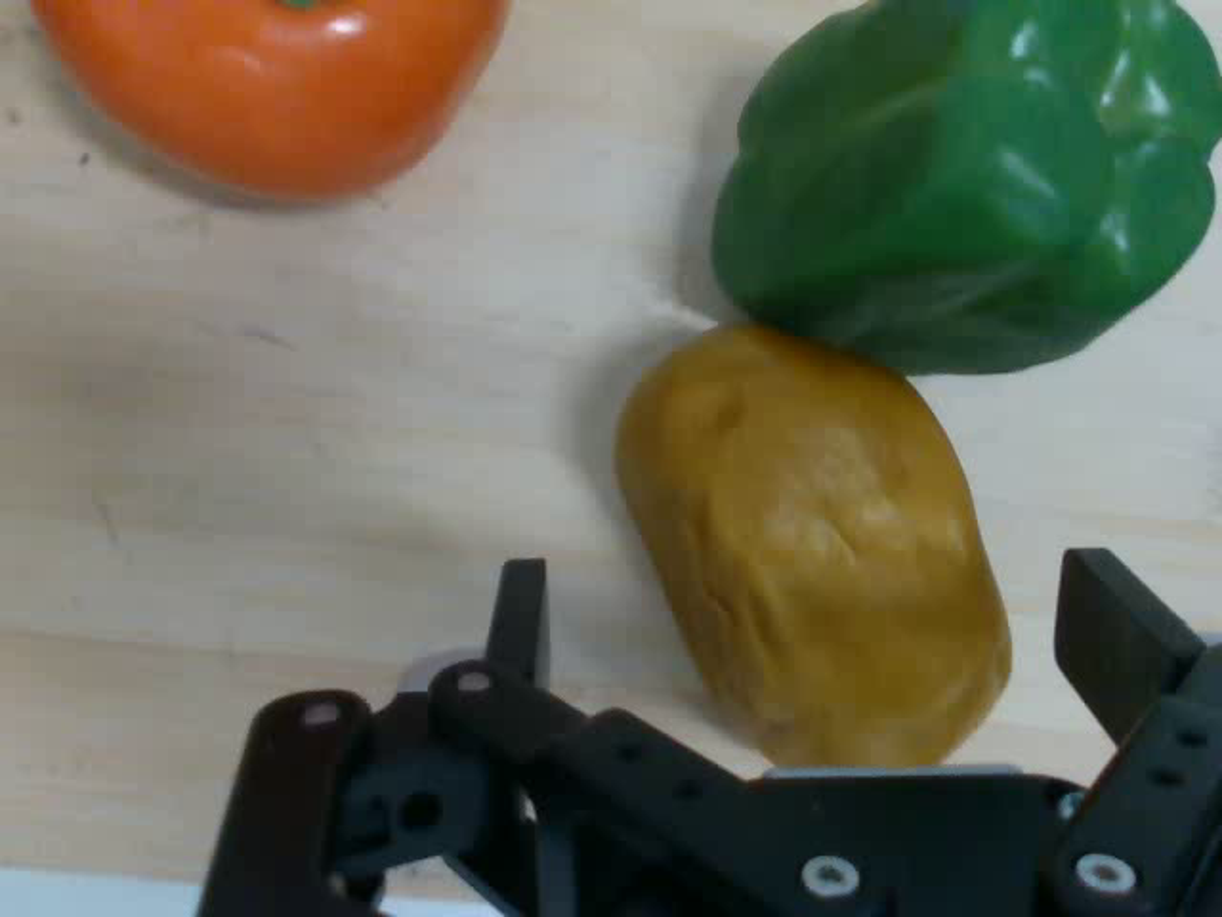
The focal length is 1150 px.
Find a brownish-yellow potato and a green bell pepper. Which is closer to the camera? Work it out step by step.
Brownish-yellow potato: pixel (812, 535), depth ≈ 19.9 cm
Green bell pepper: pixel (974, 170), depth ≈ 17.7 cm
Comparison: 17.7 < 19.9
Closer: green bell pepper
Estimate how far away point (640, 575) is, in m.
0.238
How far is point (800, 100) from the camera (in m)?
0.216
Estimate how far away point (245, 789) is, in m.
0.116
